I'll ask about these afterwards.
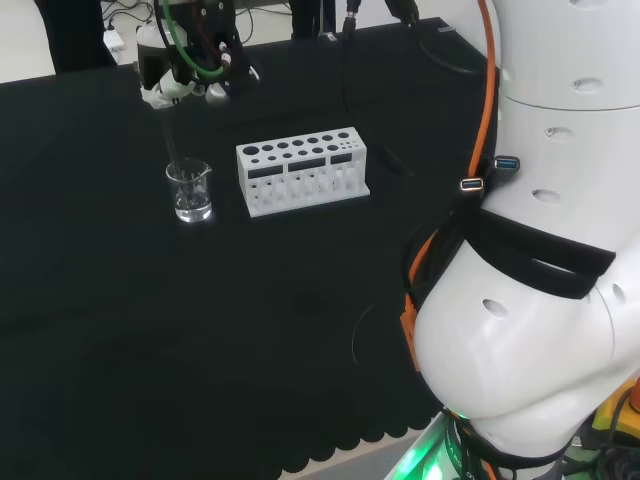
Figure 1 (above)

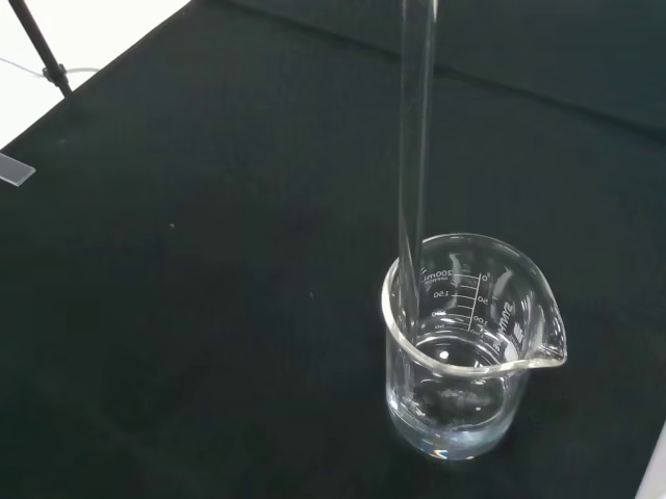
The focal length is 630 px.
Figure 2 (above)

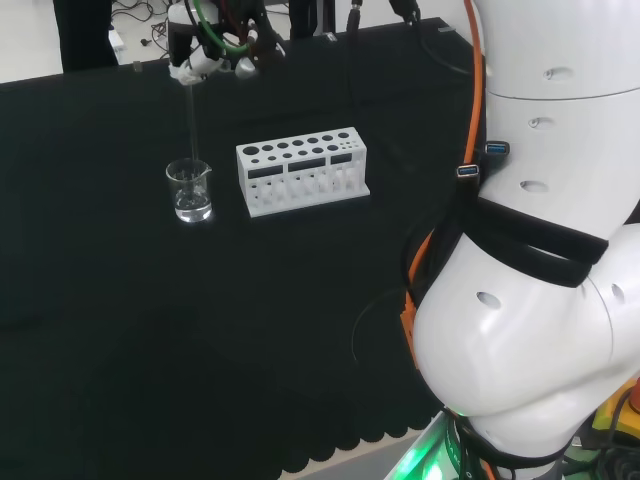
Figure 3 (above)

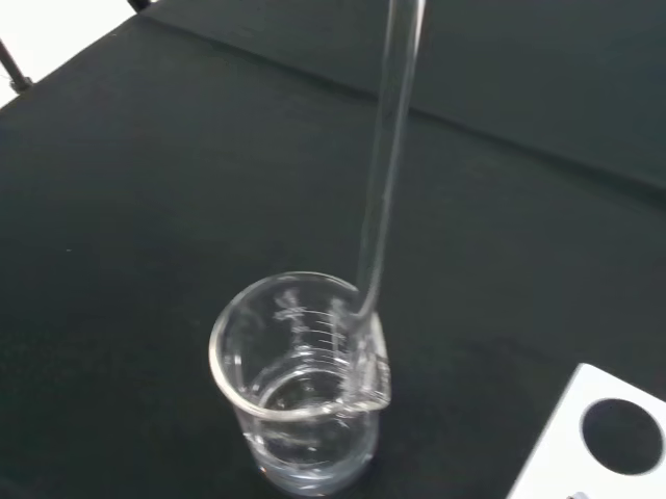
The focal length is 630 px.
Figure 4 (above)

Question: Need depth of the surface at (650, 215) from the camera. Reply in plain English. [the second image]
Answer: Roughly 0.396 m from the viewpoint.

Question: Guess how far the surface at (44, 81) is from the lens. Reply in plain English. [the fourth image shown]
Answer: 0.533 m or so.

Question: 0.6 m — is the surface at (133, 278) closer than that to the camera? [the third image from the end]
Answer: yes

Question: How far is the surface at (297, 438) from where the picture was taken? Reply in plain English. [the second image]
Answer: Maybe 0.320 m.

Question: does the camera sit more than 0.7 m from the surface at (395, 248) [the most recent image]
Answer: no

